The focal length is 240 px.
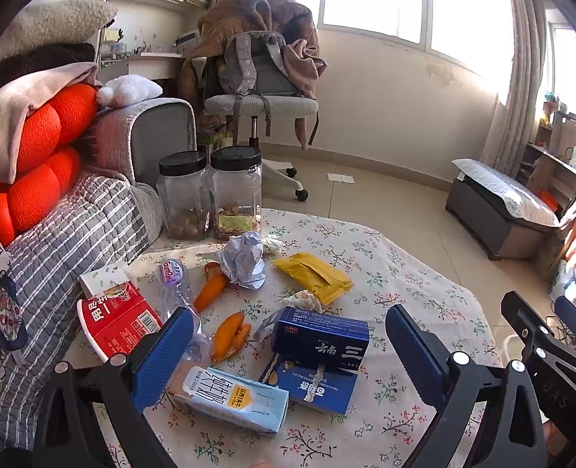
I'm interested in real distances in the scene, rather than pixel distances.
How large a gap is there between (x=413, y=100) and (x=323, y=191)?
1.018 m

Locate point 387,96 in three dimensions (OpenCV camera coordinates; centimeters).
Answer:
(70.7, -98.7, 138.6)

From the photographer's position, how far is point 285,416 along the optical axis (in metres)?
0.198

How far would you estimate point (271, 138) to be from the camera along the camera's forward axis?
175.7 centimetres

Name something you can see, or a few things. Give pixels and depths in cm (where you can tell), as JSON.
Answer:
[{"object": "pale blue milk carton", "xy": [233, 397], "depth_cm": 18.8}, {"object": "crumpled paper ball", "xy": [244, 258], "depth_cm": 33.5}, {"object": "yellow pouch", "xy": [314, 273], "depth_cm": 34.4}, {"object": "red noodle cup", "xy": [117, 320], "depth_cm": 19.3}, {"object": "clear plastic bottle", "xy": [175, 285]}, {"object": "dark blue box", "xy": [321, 339], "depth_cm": 23.5}]

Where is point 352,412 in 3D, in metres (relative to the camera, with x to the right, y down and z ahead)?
(0.072, 0.200, 0.204)

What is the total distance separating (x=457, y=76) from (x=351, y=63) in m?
0.821

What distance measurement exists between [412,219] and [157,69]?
145.0 centimetres

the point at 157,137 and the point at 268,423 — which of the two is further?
the point at 157,137

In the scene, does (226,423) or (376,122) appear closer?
(226,423)

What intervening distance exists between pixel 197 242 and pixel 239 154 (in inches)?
7.20

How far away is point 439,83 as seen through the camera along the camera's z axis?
120.1cm

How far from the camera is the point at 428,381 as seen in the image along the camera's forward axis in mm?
62

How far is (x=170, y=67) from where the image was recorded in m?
0.806

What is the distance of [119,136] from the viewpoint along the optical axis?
0.320 m

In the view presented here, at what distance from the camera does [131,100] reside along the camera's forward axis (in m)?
0.330

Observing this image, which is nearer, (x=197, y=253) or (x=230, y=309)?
(x=230, y=309)

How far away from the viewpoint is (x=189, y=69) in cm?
82.2
